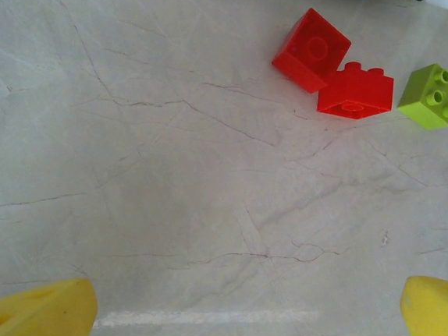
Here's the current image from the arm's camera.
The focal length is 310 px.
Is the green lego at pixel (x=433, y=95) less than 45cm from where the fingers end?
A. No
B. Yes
B
